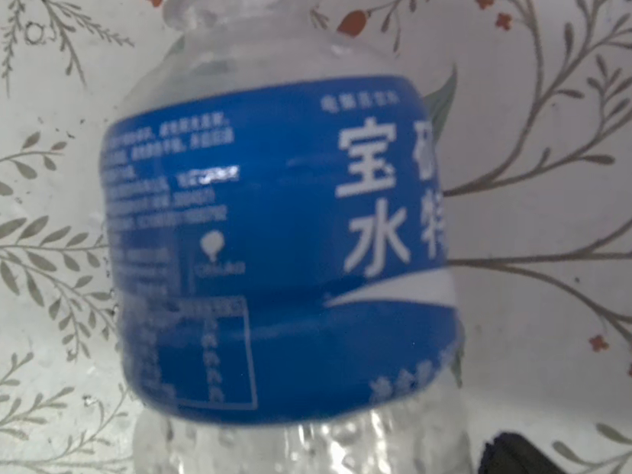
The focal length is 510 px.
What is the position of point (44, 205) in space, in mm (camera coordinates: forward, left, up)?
(135, 77, 8)

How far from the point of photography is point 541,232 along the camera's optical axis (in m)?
0.14

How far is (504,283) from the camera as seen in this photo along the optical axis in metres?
0.14

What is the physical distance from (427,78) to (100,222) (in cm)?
9.5

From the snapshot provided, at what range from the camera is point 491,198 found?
0.457 ft

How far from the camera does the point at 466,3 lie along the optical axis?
133 millimetres

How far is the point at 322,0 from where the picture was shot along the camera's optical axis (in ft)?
0.43

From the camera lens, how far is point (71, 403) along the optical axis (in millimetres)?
142

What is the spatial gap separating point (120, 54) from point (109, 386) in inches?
3.41

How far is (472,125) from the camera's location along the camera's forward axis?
0.14 metres

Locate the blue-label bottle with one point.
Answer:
(274, 242)

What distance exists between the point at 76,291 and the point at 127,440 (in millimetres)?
41

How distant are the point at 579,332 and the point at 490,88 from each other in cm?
6.2

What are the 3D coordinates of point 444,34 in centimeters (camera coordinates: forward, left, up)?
(13.4, -3.2, 4.9)

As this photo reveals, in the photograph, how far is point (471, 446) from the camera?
0.15m
